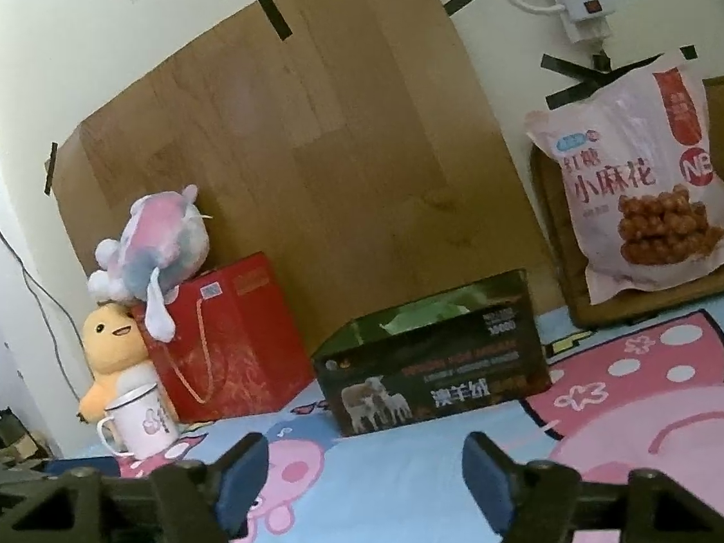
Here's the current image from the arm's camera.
**If you guide a person sharing the camera's view toward the white mug by clock directions, with 12 straight ahead, is it closer to 3 o'clock or 9 o'clock?**
9 o'clock

**After a quarter turn to the right, which edge would the white mug be closer to, the bottom or top?**
Top

